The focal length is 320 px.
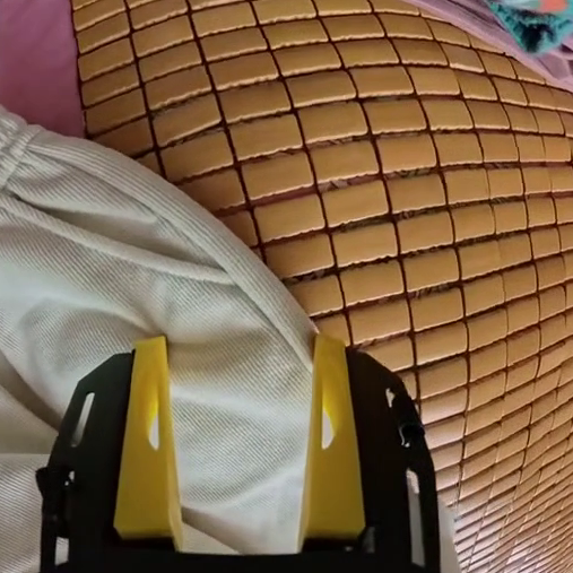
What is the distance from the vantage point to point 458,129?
0.143 m

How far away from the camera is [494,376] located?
163 mm

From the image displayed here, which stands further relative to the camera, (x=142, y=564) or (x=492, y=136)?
(x=492, y=136)

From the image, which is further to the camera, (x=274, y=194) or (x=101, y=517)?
(x=274, y=194)

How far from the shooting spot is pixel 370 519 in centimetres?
5.5

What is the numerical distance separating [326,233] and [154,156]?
8.3 cm

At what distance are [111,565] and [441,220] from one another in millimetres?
173

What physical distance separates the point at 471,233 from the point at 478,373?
3.05 inches

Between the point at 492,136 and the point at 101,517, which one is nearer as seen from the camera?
the point at 101,517

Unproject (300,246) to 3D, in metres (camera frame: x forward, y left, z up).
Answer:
(0.140, -0.006, 0.017)

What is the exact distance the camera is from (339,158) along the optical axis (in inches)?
5.34

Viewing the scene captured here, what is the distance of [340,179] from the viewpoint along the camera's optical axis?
0.137 metres

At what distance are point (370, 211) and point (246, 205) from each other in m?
0.055

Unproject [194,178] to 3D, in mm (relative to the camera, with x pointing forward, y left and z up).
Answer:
(129, 38, 47)

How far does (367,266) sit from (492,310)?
81 millimetres

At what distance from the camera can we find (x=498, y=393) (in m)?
0.166

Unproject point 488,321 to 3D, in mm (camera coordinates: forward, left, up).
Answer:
(158, -114, -15)

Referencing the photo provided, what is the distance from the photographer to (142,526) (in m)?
0.048

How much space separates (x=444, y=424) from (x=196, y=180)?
18.4 cm

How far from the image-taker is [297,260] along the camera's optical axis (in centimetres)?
14.0

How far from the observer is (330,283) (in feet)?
0.474
